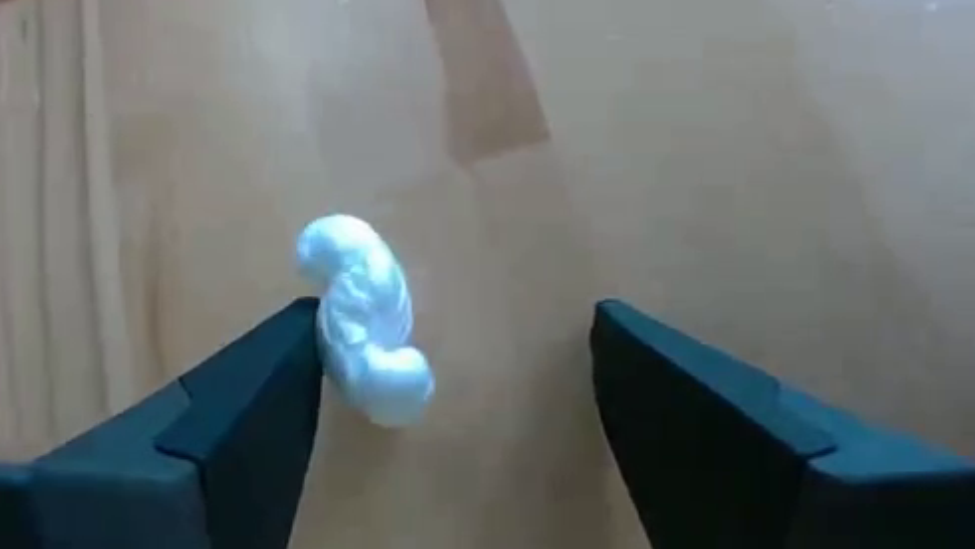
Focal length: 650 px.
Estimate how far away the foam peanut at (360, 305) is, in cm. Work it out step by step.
Physical size ~ 3.7 cm
Opposite edges: (336, 215), (394, 426)
Size in the image = sqrt((394 - 336)**2 + (426 - 215)**2) = 219 px
Depth = focal length * physical size / size in the image = 650 * 3.7 / 219 = 11.0 cm
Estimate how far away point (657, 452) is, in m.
0.083
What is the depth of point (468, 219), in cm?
11.5
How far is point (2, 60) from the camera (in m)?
0.143
